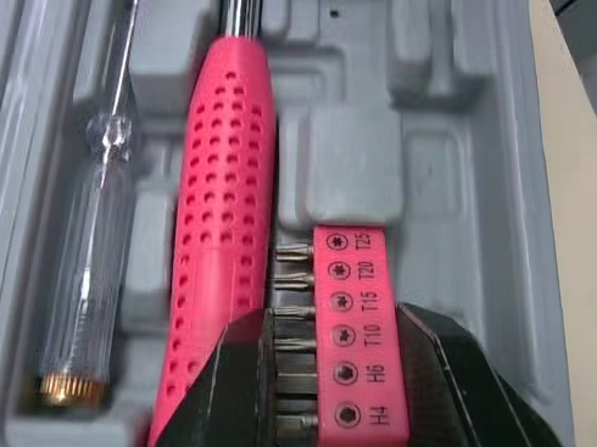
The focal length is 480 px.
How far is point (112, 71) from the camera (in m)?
0.116
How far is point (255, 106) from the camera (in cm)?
11.1
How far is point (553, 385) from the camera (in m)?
0.093
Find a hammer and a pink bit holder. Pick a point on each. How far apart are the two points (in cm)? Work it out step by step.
Hammer: pixel (223, 229), depth ≈ 10.1 cm
Pink bit holder: pixel (362, 344), depth ≈ 9.1 cm
Gap in the image plane ≈ 3.6 cm
Depth gap = 10.1 - 9.1 = 1.0 cm
Total distance = sqrt(gap in the image plane^2 + depth gap^2) = sqrt(3.6^2 + 1.0^2) = 3.7 cm
